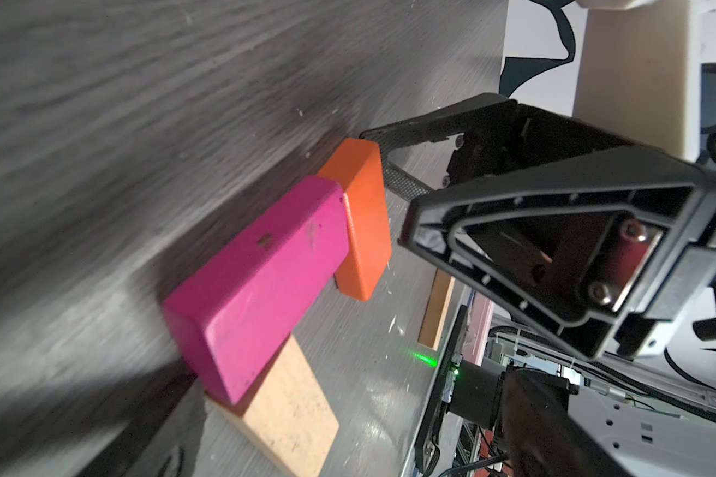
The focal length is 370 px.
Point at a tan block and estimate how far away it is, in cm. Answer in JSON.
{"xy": [285, 417], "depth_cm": 11.2}
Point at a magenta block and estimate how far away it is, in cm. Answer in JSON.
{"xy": [234, 310], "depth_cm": 8.2}
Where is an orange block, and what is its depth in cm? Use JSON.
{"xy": [354, 165], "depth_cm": 12.5}
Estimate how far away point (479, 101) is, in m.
0.159
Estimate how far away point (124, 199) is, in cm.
7.1
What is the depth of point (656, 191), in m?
0.104
